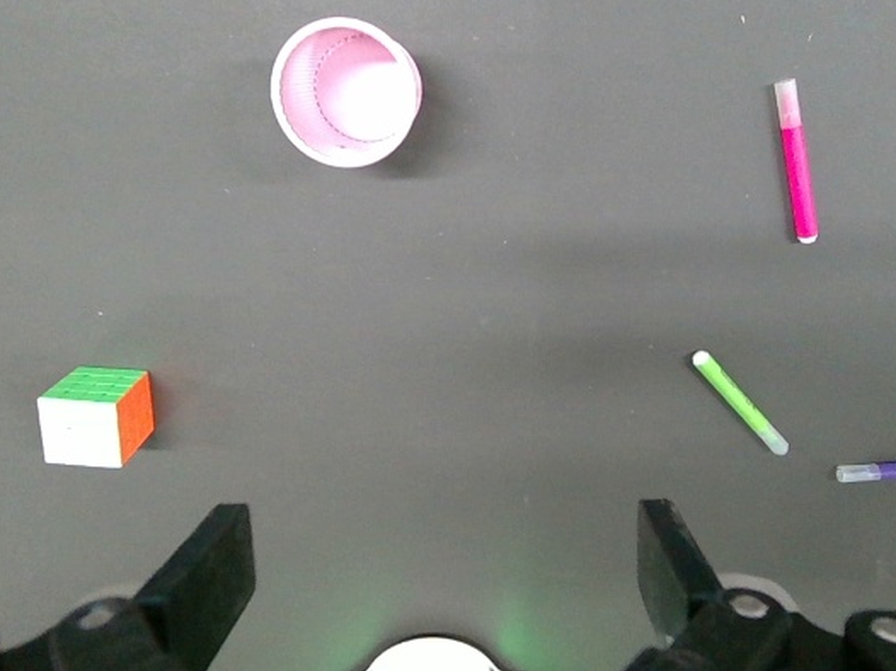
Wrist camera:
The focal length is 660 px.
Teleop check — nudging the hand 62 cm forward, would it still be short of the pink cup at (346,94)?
no
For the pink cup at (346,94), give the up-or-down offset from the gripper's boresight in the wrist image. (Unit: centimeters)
up 18.4 cm
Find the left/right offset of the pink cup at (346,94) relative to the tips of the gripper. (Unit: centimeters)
left 9.8 cm
